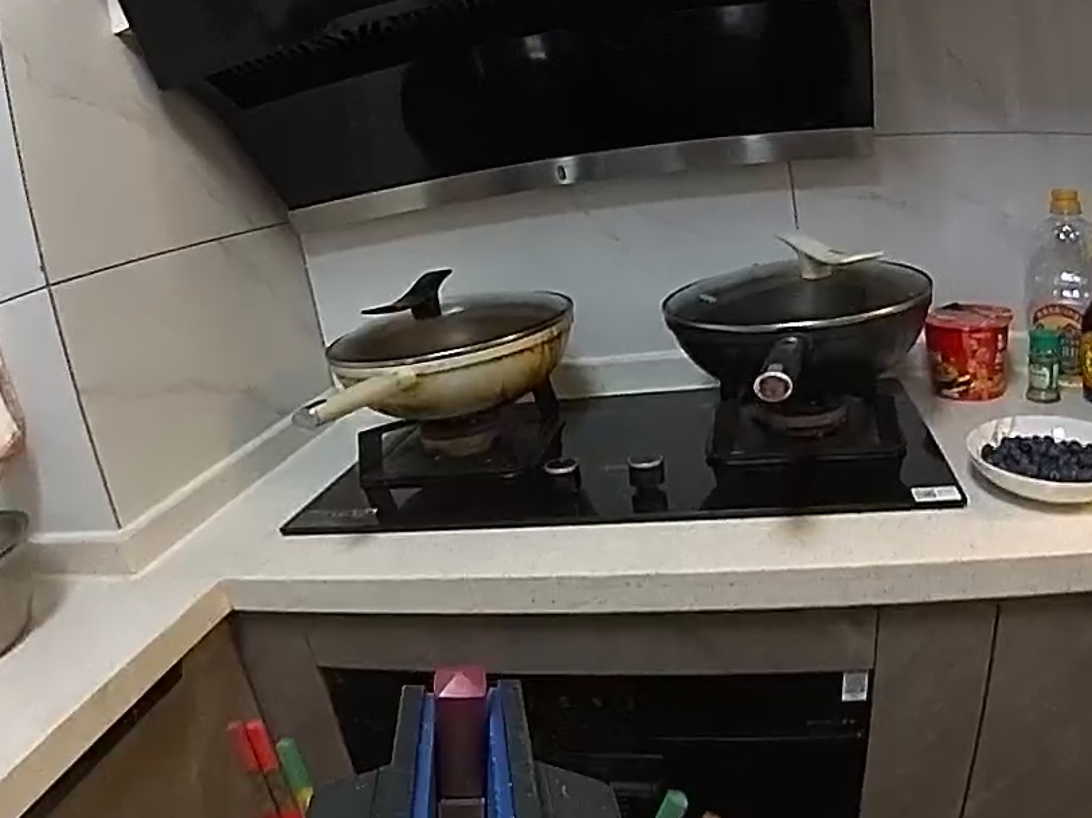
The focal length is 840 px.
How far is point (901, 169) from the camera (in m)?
1.00
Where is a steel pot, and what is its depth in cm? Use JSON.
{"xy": [426, 359], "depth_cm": 94.1}
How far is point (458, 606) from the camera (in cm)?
80.8
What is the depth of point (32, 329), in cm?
85.7
